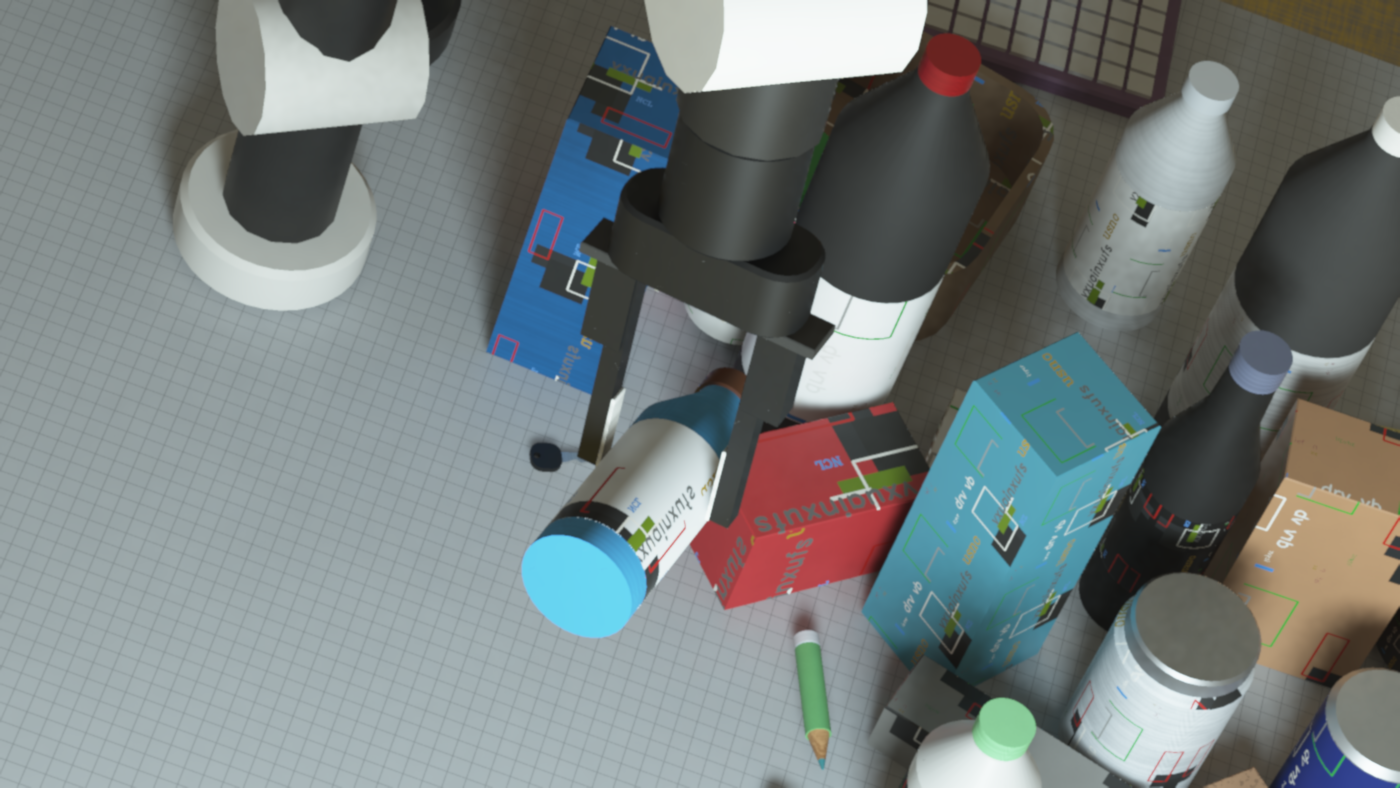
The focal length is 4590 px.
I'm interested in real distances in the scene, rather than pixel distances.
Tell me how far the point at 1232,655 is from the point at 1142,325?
1.142 feet

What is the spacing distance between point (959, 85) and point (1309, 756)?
1.362ft

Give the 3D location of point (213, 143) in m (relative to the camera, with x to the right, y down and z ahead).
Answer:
(-0.277, -0.143, 2.611)

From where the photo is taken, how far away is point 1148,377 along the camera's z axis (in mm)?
2729

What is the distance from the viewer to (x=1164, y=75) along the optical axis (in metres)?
2.867

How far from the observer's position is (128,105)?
2.659 metres

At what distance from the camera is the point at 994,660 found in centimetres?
254.1

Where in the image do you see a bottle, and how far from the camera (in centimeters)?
(633, 511), 207.5 centimeters

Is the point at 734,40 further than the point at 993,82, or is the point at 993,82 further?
the point at 993,82

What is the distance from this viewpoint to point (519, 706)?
8.106ft

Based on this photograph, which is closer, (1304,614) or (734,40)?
(734,40)

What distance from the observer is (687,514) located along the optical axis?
2.100 meters

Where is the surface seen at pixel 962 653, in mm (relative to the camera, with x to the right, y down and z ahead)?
(143, 141, 2502)

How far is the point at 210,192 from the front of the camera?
2589 millimetres

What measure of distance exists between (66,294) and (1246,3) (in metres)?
1.820

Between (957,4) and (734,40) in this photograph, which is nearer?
(734,40)

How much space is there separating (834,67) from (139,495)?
69.4cm

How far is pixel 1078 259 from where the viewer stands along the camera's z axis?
272.5 centimetres
